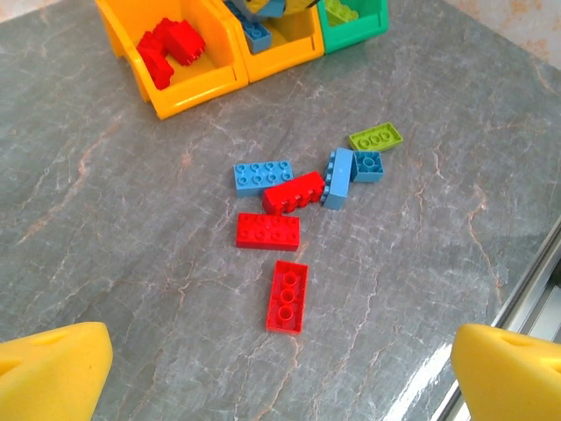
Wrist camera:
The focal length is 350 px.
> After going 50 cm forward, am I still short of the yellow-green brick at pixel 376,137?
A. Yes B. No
B. No
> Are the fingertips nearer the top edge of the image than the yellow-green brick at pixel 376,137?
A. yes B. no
B. no
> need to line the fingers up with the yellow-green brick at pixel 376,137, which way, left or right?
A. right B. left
A. right
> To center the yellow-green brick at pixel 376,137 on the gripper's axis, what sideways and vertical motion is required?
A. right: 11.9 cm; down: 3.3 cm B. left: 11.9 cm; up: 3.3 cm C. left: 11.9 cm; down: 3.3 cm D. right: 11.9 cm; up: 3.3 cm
A. right: 11.9 cm; down: 3.3 cm
